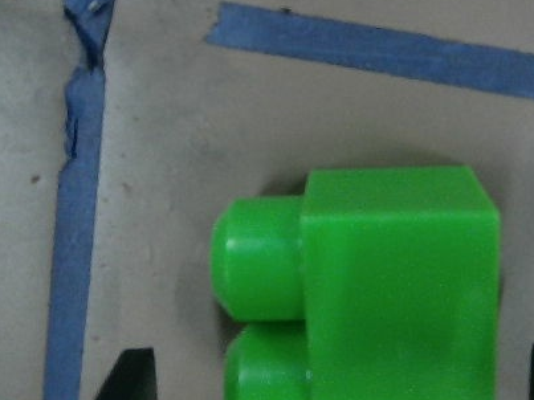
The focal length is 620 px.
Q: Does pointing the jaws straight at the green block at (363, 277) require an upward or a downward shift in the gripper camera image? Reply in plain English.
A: Up, as the camera sees it.
